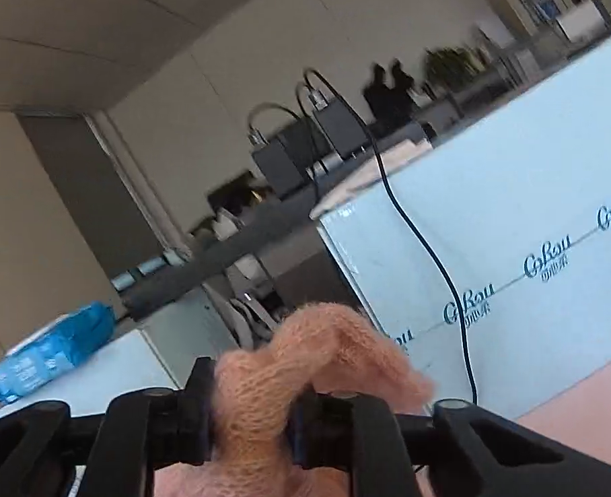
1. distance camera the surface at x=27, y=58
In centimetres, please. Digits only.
262
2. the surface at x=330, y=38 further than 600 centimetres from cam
no
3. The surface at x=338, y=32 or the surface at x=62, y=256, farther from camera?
surface at x=338, y=32
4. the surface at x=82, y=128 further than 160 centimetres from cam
yes
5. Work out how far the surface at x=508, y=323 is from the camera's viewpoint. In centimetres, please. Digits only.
44
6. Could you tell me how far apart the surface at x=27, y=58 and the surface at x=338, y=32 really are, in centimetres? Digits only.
240
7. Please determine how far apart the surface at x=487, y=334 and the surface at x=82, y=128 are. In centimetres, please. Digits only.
421
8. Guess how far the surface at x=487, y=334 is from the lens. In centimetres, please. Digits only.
44
